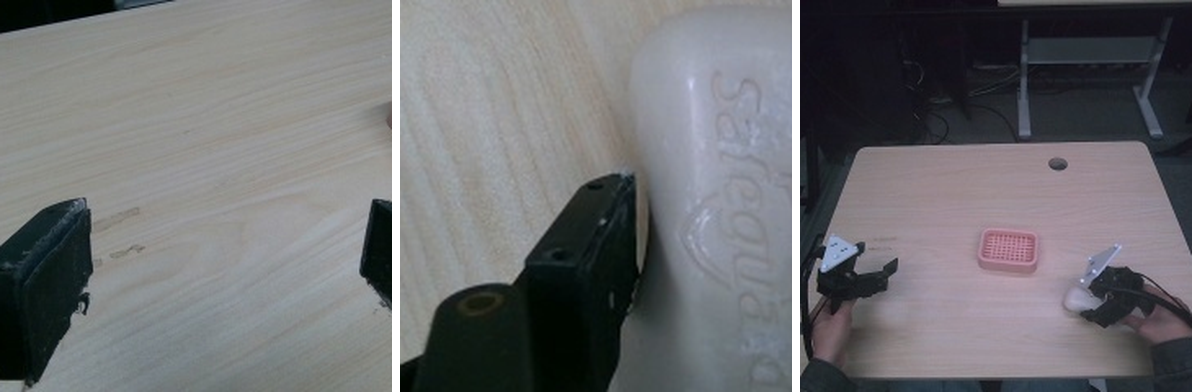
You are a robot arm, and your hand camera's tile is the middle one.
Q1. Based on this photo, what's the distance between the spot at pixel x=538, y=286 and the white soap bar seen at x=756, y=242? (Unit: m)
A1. Roughly 0.031 meters.

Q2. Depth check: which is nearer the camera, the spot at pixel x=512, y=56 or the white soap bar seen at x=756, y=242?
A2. The white soap bar seen at x=756, y=242 is the nearer one.

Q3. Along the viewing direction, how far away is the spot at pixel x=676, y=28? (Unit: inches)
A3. 3.2 inches, roughly.

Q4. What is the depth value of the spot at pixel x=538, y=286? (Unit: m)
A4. 0.069 meters from the camera.

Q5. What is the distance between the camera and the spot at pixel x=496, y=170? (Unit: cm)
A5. Close to 12.9 centimeters.

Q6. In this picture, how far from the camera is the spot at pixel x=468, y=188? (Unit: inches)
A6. That's 5.1 inches.

